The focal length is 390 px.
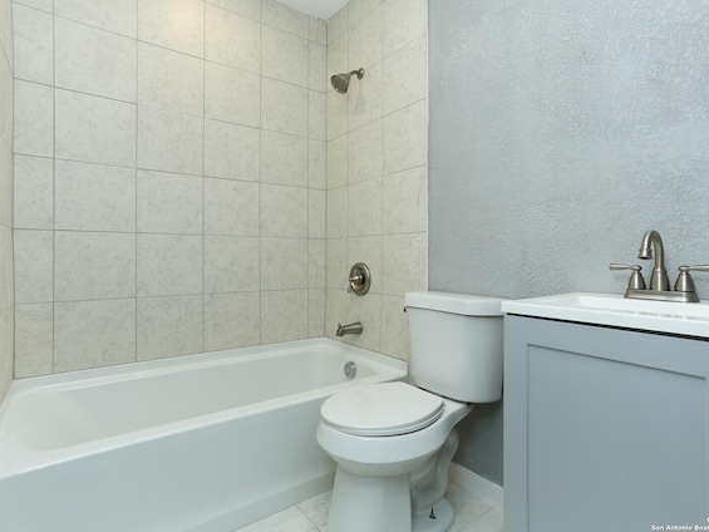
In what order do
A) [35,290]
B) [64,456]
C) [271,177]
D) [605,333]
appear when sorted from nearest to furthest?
[605,333], [64,456], [35,290], [271,177]

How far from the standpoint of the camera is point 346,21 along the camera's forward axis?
89.0 inches

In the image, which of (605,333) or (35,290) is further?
(35,290)

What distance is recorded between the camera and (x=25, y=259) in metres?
1.60

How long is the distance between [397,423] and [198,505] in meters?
0.74

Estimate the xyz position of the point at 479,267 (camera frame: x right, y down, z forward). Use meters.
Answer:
(0.52, 0.01, 1.61)

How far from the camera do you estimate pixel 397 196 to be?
194 cm

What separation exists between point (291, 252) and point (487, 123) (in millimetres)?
1271

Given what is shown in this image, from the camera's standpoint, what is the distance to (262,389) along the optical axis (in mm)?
2125

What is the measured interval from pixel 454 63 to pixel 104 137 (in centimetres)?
156

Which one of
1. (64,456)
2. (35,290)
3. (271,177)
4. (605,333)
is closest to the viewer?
(605,333)

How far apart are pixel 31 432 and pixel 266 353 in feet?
3.38

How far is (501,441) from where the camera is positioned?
5.06 feet

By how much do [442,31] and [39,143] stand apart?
1.76m

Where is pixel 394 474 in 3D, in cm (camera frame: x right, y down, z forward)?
(13, 67, 126)

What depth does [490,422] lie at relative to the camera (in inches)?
62.3

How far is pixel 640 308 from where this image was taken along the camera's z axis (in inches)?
39.7

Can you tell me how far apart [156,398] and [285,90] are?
1.76 meters

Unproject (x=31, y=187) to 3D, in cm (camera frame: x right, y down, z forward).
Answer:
(-130, -32, 160)

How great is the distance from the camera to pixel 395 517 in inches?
50.5

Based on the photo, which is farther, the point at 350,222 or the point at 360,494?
the point at 350,222

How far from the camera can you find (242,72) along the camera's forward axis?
2126 mm

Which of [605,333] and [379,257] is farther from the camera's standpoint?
[379,257]
